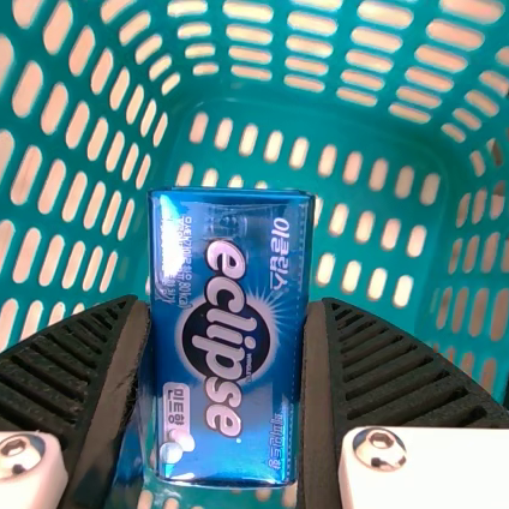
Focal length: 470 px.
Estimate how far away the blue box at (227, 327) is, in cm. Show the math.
Physical size ~ 7.3 cm
Edge pixels: (224, 483), (231, 189)
Size in pixels = sqrt((231 - 224)**2 + (483 - 189)**2) = 294 px
Distance = focal length * physical size / size in pixels = 470 * 7.3 / 294 = 11.7 cm
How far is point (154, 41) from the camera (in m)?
0.255
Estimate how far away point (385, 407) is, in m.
0.083
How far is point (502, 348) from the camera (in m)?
0.215
